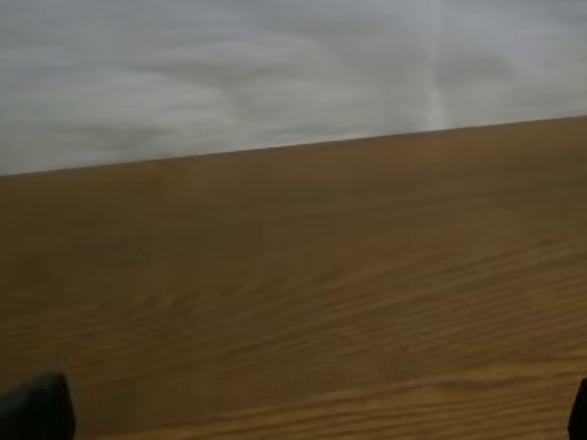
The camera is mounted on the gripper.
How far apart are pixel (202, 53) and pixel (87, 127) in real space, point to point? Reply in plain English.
About 6.3 inches, straight-line.
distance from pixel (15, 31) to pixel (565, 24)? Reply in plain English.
Roughly 24.8 inches in a straight line.
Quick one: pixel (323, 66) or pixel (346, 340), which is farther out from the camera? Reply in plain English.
I'd go with pixel (323, 66).
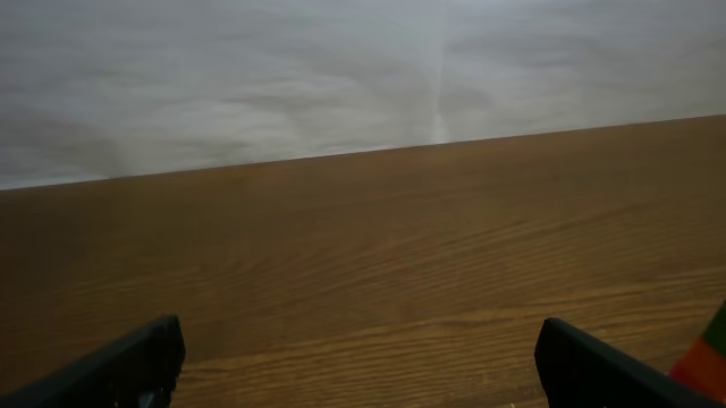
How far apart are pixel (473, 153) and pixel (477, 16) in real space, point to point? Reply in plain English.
About 8.6 inches, straight-line.
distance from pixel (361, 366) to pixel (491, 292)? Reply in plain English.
Roughly 5.7 inches in a straight line.
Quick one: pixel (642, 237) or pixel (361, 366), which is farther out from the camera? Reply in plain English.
I'd go with pixel (642, 237).
